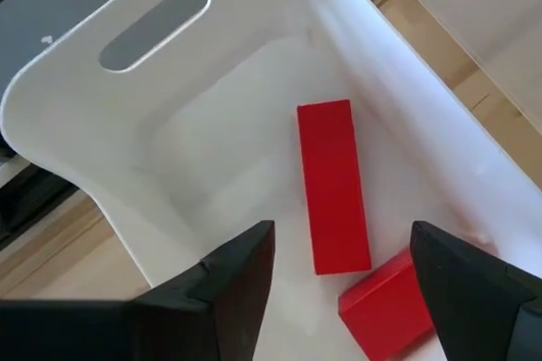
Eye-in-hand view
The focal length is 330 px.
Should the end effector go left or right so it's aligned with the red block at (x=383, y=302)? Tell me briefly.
With respect to the fingers, the red block at (x=383, y=302) is located on the right.
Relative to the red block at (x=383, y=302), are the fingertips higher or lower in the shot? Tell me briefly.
The fingertips are higher in the shot.
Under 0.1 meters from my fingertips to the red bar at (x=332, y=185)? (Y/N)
Y
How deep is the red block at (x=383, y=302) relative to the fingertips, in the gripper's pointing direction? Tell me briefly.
The gripper's remaining advance to be level with the red block at (x=383, y=302) is 3 centimeters.
